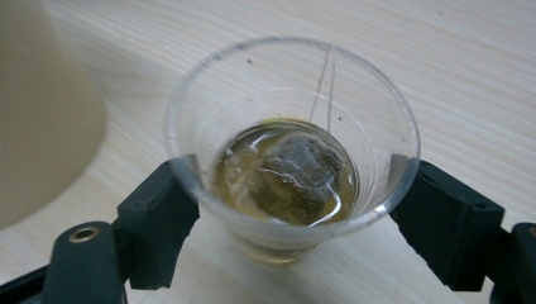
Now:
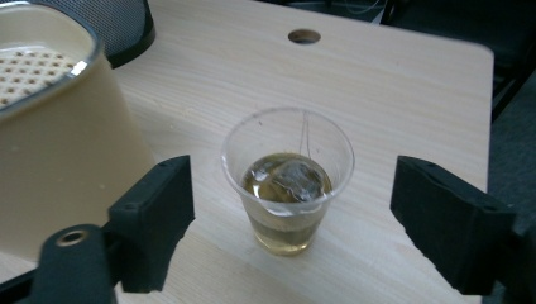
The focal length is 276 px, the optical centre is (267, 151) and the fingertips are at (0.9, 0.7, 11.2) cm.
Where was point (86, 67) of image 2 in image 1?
out of view
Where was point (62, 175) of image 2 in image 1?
out of view
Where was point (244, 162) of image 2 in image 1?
[220, 128]
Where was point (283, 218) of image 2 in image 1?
[274, 240]
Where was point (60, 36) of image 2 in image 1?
out of view
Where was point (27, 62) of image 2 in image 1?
out of view
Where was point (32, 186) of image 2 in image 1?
out of view
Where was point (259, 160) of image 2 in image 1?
[246, 127]
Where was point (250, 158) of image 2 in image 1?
[231, 122]
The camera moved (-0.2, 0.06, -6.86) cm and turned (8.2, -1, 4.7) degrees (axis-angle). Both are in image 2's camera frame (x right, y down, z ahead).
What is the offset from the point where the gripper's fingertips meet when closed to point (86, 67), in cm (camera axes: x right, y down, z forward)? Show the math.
Match in image 1: out of view, so can't triangulate
Depth by eye ~ 14.8 cm
Right of the camera = (x - centre x) * depth / focal length = (86 - 267) * 14.8 / 276 = -9.7 cm
Down from the camera = (y - centre y) * depth / focal length = (67 - 151) * 14.8 / 276 = -4.5 cm
Offset = (right, down, depth) - fingertips = (-9.7, -4.5, 14.8) - (0.9, 0.7, 11.2) = (-10.6, -5.2, 3.6) cm
Would the fingertips close on that exact spot? no
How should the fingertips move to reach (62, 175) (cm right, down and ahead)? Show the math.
Match in image 1: out of view, so can't triangulate
Depth by eye ~ 16.0 cm
Right of the camera = (x - centre x) * depth / focal length = (62 - 267) * 16.0 / 276 = -11.9 cm
Down from the camera = (y - centre y) * depth / focal length = (175 - 151) * 16.0 / 276 = 1.4 cm
Offset = (right, down, depth) - fingertips = (-11.9, 1.4, 16.0) - (0.9, 0.7, 11.2) = (-12.8, 0.7, 4.8) cm
Would the fingertips close on that exact spot? no
